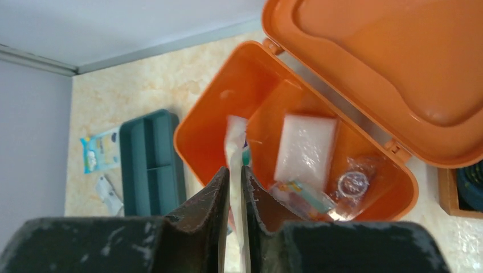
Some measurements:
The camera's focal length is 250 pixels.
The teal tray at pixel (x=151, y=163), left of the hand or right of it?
Left
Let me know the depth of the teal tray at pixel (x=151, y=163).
48.6cm
